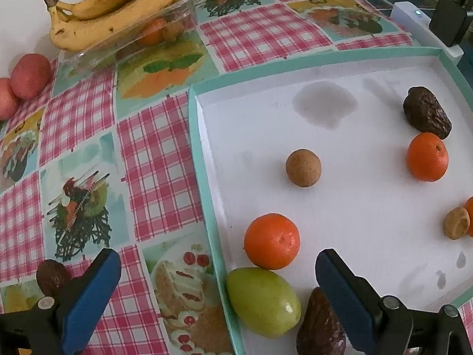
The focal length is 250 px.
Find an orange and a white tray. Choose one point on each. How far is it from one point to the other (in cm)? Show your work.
Orange: at (272, 239), depth ≈ 13.9 cm
White tray: at (336, 105), depth ≈ 18.8 cm
Difference in the image plane ≈ 12.3 cm
Depth difference = 18.8 − 13.9 = 4.9 cm
Total distance = √(difference in the image plane² + depth difference²) = √(12.3² + 4.9²) = 13.2 cm
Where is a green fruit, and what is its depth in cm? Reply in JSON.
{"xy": [265, 302], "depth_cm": 12.4}
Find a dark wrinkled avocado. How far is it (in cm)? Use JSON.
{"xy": [52, 275], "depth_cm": 16.9}
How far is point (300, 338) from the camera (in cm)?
12.6
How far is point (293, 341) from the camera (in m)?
0.139
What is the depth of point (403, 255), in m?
0.139
